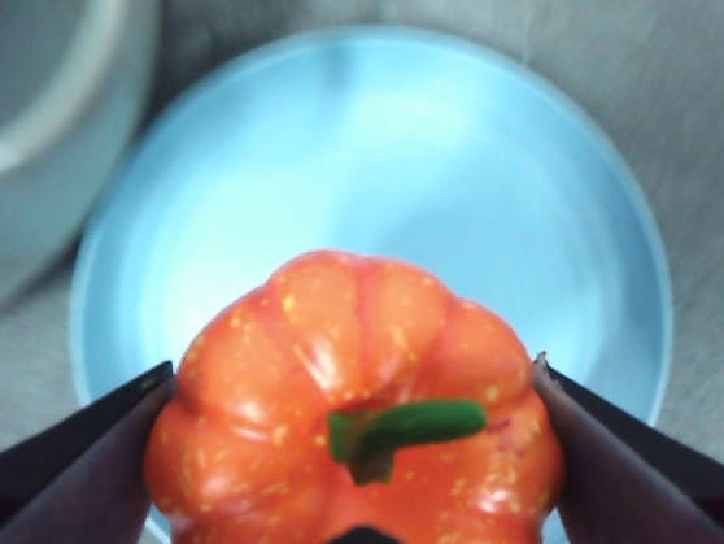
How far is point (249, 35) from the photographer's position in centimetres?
22.9

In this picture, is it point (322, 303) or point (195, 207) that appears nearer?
point (322, 303)

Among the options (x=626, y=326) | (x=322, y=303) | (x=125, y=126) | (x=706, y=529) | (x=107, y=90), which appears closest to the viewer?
(x=706, y=529)

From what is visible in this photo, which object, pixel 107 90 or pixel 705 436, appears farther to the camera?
pixel 705 436

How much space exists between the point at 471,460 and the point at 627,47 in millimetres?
200

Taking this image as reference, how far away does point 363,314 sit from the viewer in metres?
0.098

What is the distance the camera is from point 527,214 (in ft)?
0.735

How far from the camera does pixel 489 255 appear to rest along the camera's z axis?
0.225m

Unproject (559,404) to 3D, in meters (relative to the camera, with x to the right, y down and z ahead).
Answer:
(0.038, 0.025, 0.112)

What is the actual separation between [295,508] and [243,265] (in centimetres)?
14.6

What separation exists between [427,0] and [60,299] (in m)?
0.186

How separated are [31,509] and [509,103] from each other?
18.8 cm

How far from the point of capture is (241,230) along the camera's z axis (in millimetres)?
225

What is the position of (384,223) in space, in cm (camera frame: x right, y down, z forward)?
(0.9, -1.9, 22.6)

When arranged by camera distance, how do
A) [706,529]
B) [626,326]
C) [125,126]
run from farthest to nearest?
[626,326], [125,126], [706,529]

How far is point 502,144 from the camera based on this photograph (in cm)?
22.0

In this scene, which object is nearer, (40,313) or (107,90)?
(107,90)

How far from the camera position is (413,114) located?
0.222 m

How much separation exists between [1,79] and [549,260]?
184mm

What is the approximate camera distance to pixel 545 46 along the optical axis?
0.755ft

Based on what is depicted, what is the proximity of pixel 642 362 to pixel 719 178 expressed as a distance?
0.269 feet

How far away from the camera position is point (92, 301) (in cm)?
20.7

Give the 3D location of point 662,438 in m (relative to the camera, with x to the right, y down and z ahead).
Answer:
(0.050, 0.027, 0.098)
